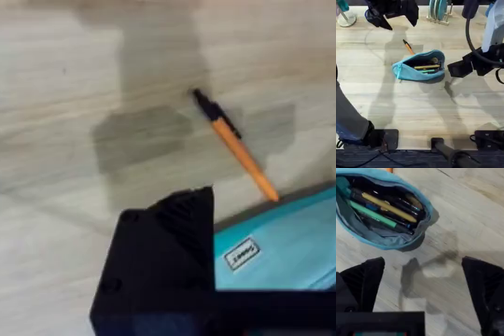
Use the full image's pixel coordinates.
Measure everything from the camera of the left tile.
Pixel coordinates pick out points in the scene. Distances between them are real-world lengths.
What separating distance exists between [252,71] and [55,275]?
0.862ft

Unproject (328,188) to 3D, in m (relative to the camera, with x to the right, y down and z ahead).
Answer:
(0.182, 0.023, 0.364)

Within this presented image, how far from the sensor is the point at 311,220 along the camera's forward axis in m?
0.31

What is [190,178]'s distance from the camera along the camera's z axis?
0.33m

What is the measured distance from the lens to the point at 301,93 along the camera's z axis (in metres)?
0.33

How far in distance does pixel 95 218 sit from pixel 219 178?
12.3 centimetres

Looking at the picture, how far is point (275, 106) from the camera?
32.3cm

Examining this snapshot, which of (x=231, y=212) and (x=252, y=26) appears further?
(x=231, y=212)

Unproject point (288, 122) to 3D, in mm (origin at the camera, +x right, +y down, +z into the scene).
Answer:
(121, -46, 331)

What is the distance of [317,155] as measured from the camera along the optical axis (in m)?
0.35

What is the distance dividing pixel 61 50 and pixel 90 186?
0.371 feet

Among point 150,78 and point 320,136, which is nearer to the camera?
point 150,78

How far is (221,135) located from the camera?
1.038ft

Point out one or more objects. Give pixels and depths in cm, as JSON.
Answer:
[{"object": "bag", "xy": [302, 247], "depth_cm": 29.3}, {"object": "orange pen", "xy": [235, 145], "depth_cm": 32.0}]

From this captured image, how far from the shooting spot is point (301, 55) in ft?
1.03

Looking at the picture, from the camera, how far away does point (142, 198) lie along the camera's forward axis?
325 millimetres

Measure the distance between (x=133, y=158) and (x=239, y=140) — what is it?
0.10 meters

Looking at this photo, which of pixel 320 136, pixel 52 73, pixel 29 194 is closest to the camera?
pixel 52 73
